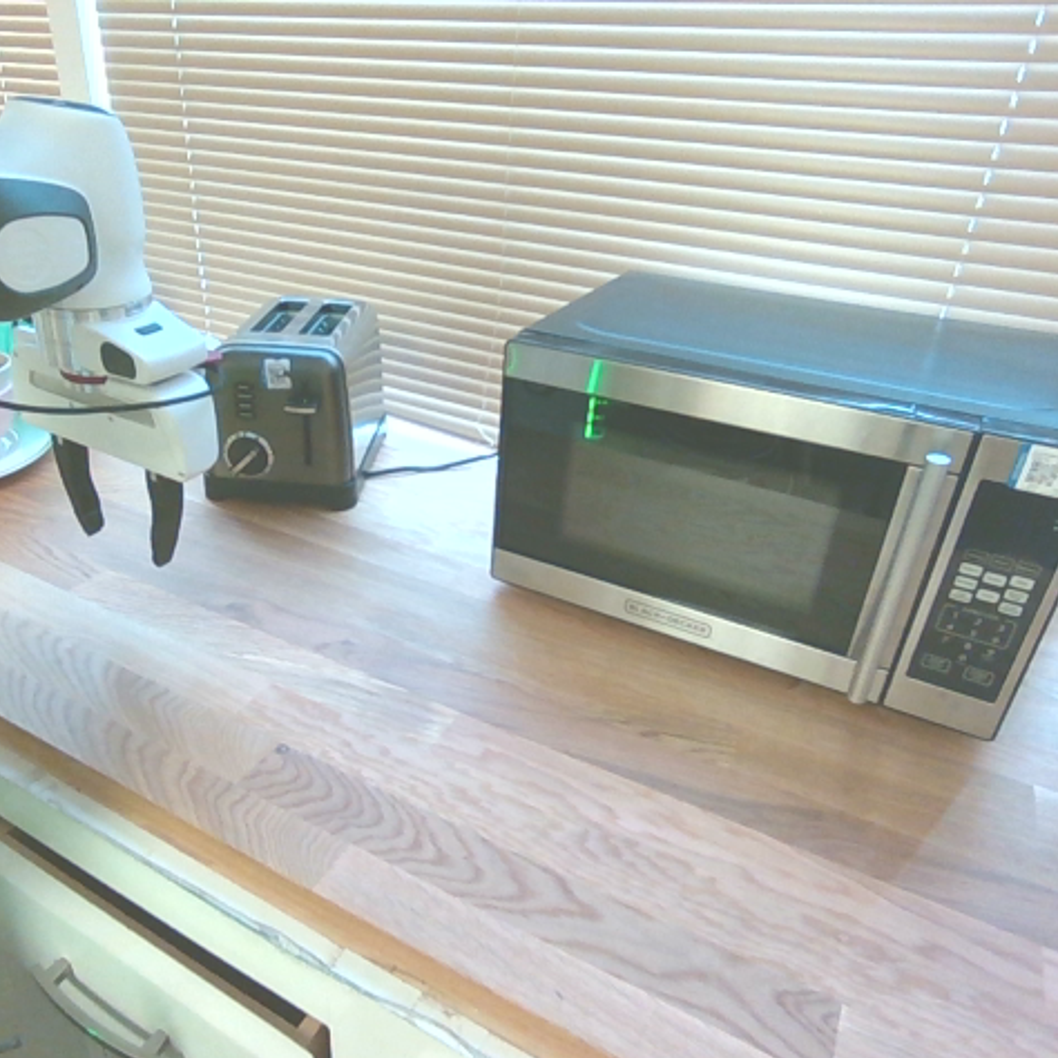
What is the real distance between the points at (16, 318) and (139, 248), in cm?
11.3
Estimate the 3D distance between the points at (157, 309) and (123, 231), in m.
0.069
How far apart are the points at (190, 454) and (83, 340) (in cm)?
10.7
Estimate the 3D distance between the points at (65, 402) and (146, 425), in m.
0.090
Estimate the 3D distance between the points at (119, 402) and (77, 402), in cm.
4.8
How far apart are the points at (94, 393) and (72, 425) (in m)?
0.044
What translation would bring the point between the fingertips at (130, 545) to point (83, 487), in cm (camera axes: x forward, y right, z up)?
-1.2, -3.6, 5.0
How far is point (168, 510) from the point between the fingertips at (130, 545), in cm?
7.9
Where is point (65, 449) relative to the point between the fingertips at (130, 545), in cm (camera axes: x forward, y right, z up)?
-2.7, -4.5, 8.0
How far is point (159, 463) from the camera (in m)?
0.665
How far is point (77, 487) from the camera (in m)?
0.751
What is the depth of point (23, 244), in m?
0.531
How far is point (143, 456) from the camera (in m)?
0.672
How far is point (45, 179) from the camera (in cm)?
54.6
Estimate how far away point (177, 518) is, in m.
0.724
